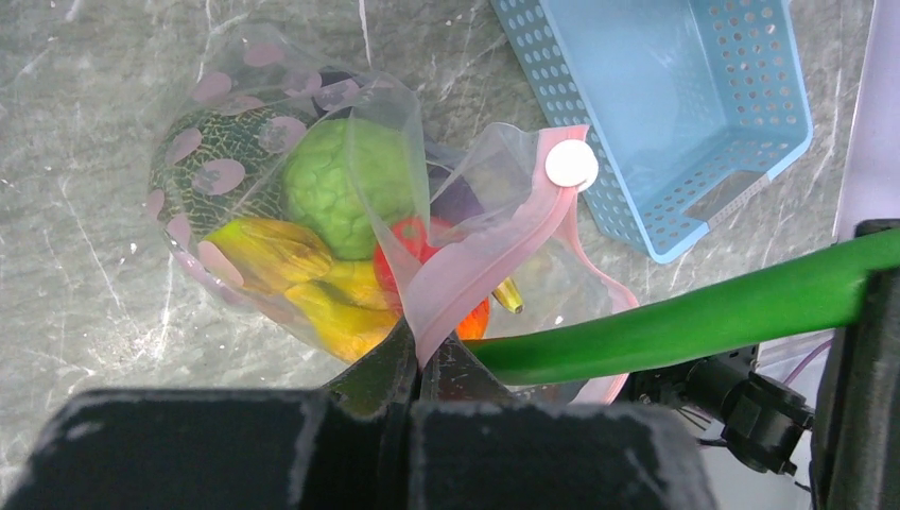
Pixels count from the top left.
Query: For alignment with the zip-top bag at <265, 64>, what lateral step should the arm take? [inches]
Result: Left 5.1 inches.
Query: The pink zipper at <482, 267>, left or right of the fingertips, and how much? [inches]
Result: Right 0.6 inches.
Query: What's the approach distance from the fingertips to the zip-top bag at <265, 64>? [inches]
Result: 9.4 inches.
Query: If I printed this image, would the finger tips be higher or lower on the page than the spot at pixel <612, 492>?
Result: Higher.
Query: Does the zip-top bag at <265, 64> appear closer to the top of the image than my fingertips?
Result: Yes.
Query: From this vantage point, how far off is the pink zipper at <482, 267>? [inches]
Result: 4.9 inches.
